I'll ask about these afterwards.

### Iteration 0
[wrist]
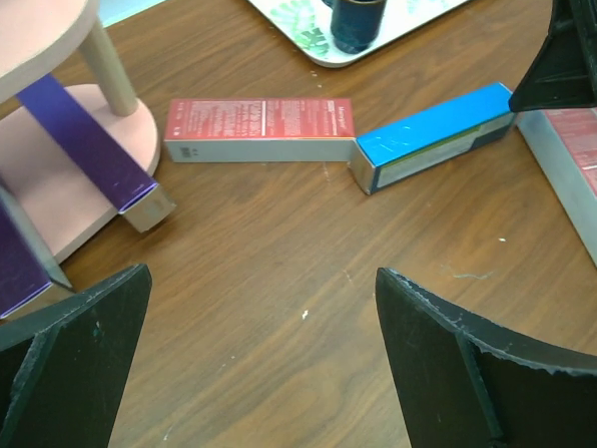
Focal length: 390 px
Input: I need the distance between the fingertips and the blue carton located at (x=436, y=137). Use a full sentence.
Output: Measured at the fingertips, my distance to the blue carton located at (x=436, y=137) is 30.4cm.
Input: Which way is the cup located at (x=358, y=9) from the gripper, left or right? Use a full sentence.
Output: To center on the cup located at (x=358, y=9), the arm must translate right.
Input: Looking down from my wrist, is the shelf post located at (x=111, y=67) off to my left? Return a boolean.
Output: True

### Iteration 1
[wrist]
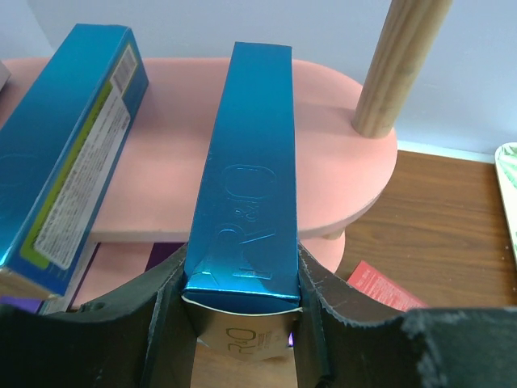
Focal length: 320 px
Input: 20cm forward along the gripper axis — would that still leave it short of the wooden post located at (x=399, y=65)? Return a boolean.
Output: False
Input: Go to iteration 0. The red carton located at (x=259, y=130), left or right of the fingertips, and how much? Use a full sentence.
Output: The horizontal offset in the image from the tool tip to the red carton located at (x=259, y=130) is 1.5cm left.
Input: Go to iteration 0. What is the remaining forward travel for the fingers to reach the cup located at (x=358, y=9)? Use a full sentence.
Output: The approach depth from the fingertips to the cup located at (x=358, y=9) is about 38.0cm.
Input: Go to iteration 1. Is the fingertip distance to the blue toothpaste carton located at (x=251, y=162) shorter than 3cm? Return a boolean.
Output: False
